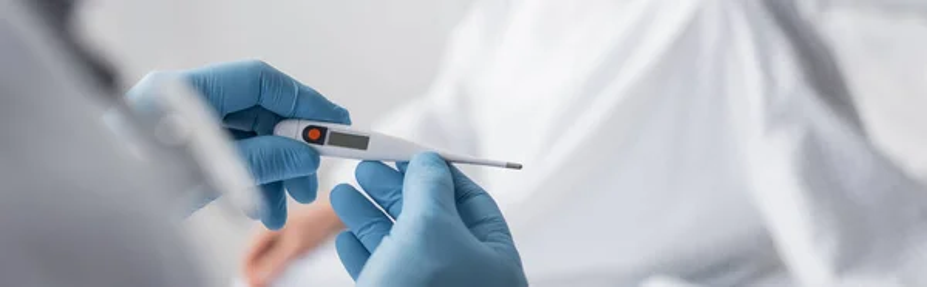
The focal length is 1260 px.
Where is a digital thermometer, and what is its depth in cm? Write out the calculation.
Pixel: (366, 142)
Endpoints: (274, 130), (521, 167)
Span in the image = sqrt((521 - 274)^2 + (167 - 130)^2) = 250 px
Actual span: about 12.3 cm
Distance from the camera = focal length * actual span / span in the image = 1260 * 12.3 / 250 = 62.0 cm
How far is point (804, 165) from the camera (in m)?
0.685
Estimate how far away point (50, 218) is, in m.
0.336
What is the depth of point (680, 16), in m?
0.744
